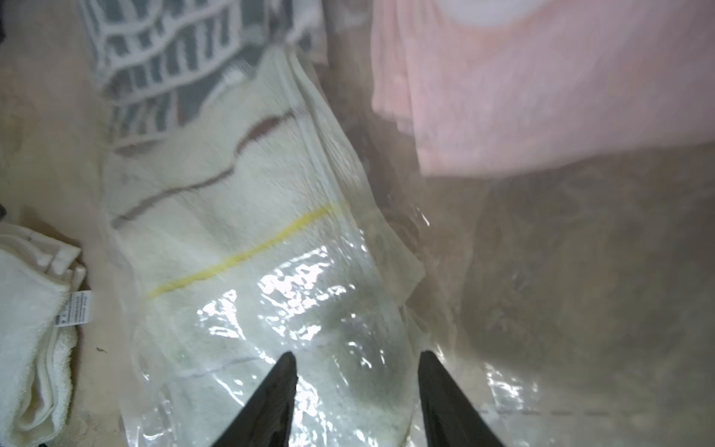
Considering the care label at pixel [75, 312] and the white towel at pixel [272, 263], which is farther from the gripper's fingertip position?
The care label
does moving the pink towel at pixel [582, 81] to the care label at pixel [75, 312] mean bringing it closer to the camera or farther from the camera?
Farther
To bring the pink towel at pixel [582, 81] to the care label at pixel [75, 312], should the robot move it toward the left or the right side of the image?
Left
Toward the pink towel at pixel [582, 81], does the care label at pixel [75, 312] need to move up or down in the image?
Up
